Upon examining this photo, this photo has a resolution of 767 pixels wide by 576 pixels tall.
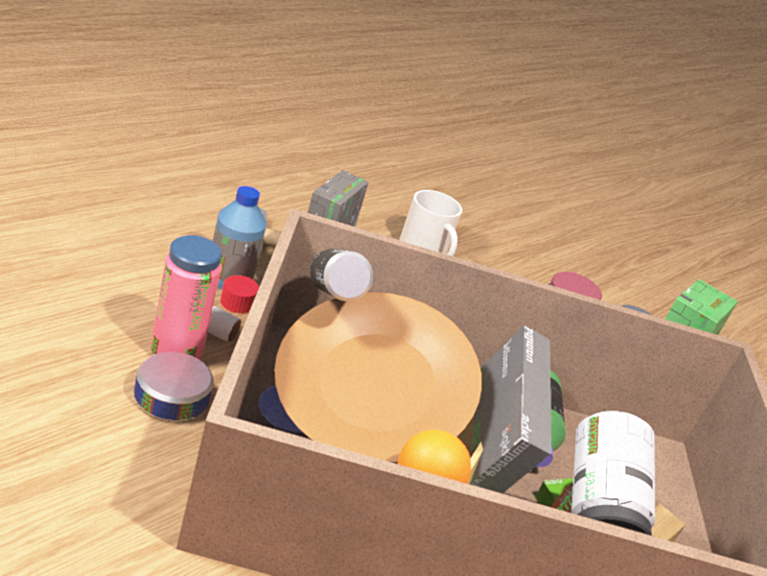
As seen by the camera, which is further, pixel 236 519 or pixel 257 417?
pixel 257 417

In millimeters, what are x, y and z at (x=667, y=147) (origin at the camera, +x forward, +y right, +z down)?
(2205, 671, -331)

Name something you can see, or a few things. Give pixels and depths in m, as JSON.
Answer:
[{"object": "jar", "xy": [186, 296], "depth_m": 1.043}, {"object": "can", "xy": [174, 386], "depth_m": 1.026}]

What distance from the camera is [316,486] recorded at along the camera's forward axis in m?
0.832

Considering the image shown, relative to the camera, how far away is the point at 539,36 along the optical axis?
267.4 cm

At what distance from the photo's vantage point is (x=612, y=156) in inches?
81.08

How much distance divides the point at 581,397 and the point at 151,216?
25.93 inches

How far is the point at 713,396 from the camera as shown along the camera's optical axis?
1.208m

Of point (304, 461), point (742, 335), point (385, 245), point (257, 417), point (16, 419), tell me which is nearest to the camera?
point (304, 461)

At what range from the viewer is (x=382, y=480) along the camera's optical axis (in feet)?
2.690

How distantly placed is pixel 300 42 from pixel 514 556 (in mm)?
1512

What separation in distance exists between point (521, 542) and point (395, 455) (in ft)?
0.525

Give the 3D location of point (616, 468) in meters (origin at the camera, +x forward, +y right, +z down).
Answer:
(0.880, 0.220, 0.169)

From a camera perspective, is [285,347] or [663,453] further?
[663,453]

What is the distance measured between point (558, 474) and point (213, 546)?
447 millimetres

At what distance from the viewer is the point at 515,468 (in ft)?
3.126

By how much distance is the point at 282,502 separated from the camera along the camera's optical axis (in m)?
0.847

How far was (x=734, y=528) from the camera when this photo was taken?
105.8 centimetres
